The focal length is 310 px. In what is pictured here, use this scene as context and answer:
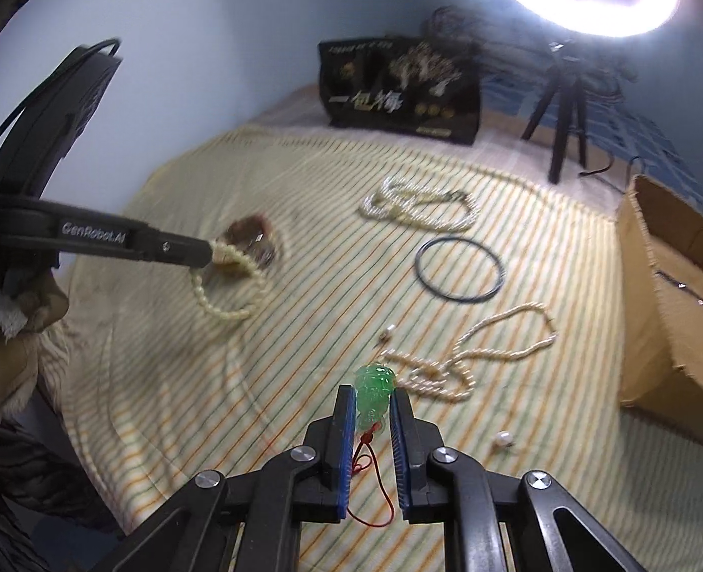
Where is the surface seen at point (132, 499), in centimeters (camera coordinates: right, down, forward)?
(-15.3, 13.8, 13.3)

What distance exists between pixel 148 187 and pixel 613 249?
2.067ft

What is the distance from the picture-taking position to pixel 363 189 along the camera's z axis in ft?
1.053

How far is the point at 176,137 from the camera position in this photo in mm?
438

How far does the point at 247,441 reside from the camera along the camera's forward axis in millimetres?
168

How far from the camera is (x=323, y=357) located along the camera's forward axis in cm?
20.0

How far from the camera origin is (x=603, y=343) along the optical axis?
17.3 centimetres

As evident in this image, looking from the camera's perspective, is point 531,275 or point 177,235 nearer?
point 177,235

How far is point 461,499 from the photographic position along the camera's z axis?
57mm

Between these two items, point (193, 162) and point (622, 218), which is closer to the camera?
point (622, 218)

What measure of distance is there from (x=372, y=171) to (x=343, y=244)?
12.4 cm

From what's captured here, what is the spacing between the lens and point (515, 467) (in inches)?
5.37

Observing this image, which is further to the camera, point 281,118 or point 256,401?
point 281,118

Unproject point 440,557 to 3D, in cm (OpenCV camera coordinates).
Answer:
(4.5, 14.1, 11.1)

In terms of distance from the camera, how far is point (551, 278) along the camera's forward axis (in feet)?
0.714

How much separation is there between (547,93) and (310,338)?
445 millimetres

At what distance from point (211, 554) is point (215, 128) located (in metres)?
0.623
